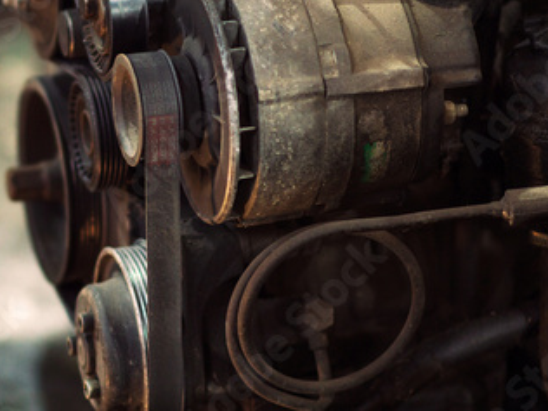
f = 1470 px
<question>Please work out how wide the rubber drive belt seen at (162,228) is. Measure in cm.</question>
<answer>1.7 cm</answer>
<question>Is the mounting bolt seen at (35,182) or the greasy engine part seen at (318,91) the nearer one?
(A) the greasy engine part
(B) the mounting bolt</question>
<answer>(A)</answer>
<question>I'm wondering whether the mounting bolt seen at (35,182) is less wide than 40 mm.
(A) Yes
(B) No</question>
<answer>(A)</answer>
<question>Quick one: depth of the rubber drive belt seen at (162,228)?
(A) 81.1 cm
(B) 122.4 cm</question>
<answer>(A)</answer>
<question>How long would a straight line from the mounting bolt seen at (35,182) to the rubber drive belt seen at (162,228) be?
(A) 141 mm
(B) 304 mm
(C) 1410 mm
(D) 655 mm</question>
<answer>(B)</answer>
